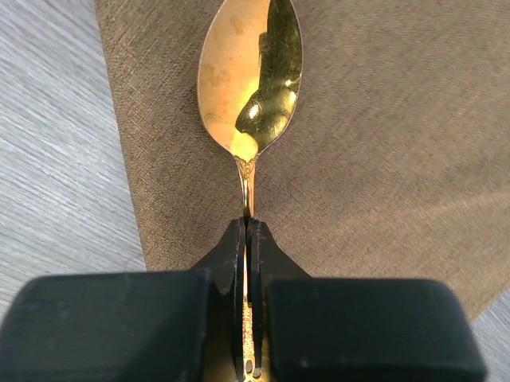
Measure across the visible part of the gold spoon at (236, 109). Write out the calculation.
Physical span ≈ 3.7 cm
Opposite edges: (200, 109), (293, 109)
Span in the image = 293 - 200 = 93 px
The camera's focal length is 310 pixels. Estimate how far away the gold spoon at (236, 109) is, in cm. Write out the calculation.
Depth = focal length * physical span / span in the image = 310 * 3.7 / 93 = 12.3 cm
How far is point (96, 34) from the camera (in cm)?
12.4
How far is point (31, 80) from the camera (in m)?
0.124
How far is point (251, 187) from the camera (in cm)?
14.8
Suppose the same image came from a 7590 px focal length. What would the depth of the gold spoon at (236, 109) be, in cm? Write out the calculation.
Depth = focal length * physical span / span in the image = 7590 * 3.7 / 93 = 302.0 cm
